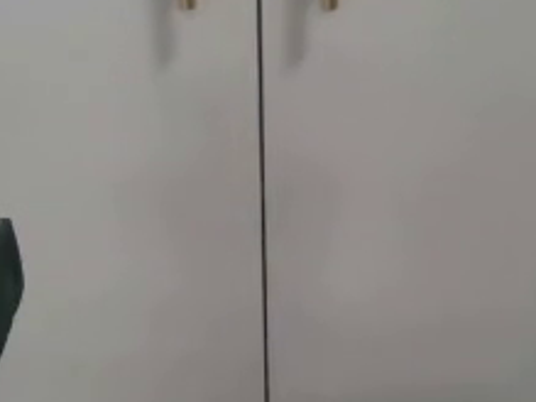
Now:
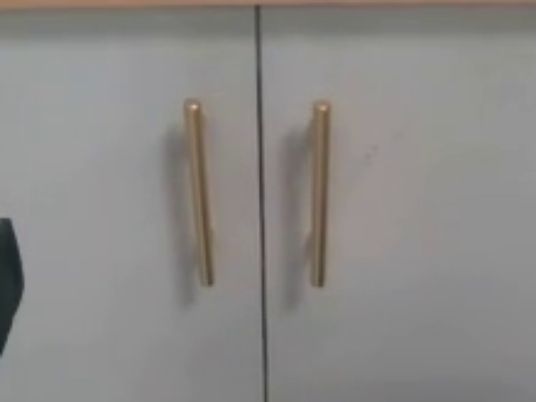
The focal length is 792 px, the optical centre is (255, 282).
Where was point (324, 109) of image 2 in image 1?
out of view
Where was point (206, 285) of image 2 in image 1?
[187, 10]
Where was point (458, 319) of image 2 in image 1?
[501, 84]
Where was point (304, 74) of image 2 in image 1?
out of view
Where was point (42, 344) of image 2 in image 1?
out of view
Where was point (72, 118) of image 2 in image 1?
out of view
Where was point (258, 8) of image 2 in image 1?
out of view
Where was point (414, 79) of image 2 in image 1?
out of view
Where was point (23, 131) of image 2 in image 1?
out of view
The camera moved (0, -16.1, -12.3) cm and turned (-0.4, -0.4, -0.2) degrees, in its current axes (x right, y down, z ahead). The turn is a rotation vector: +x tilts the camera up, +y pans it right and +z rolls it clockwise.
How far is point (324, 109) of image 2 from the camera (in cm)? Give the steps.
In image 1: out of view, so can't triangulate
Estimated depth ≈ 48.5 cm
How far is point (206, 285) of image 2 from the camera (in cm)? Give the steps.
In image 1: (187, 10)
Lens distortion: small
Without the rotation = (187, 10) rotated by (0.4, 0.4, 0.2) degrees = (193, 4)
Parallax in y = 4 - 285 = -281 px
Pixels from centre = 4 - 282 = -278 px
Depth = (focal length · move down - pixels from centre · move ahead) / parallax = (792 · (-16.1) - (-278) · (-12.3)) / (-281) = (-12751.2 - 3419.4) / (-281) = -16170.6 / (-281) = 57.5 cm
